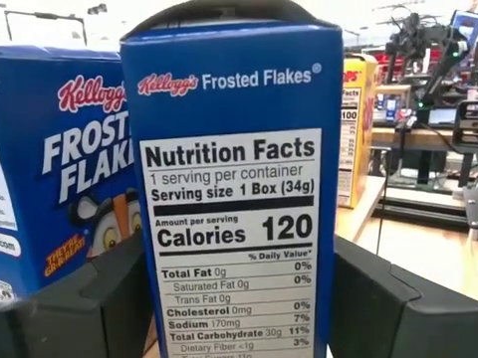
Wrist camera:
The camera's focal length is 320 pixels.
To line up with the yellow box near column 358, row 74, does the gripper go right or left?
Right

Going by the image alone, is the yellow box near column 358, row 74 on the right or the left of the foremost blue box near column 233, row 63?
Right

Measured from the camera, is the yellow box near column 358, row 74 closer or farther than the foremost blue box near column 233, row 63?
Farther

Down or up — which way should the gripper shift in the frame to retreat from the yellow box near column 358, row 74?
Down

